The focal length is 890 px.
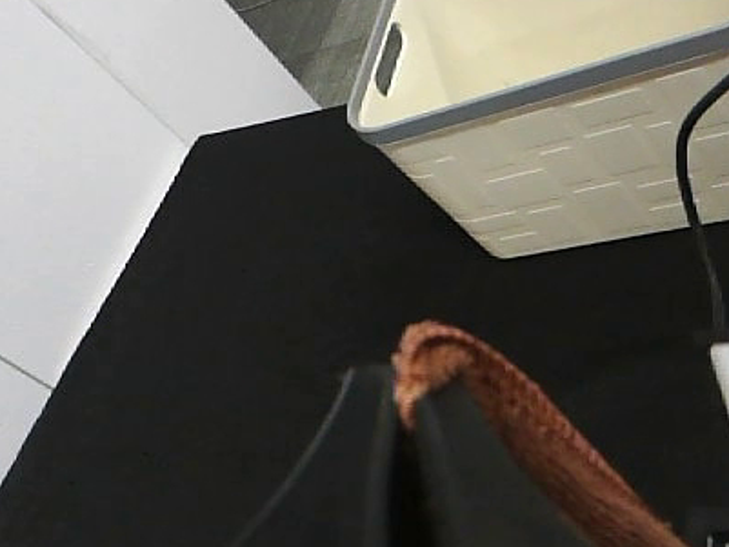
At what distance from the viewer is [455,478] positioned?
89 mm

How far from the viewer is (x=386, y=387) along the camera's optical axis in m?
0.110

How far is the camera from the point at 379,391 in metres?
0.108

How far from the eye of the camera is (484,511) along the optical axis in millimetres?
84

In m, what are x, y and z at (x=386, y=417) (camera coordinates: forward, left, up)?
(0.102, -0.002, -0.016)

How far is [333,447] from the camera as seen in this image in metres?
0.095

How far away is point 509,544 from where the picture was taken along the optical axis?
78mm

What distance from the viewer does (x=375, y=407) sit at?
0.104m

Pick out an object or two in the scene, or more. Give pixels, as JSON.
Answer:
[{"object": "towel", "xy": [566, 482]}, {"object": "cream basket", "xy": [620, 162]}]

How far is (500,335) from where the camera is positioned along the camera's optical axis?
689 mm
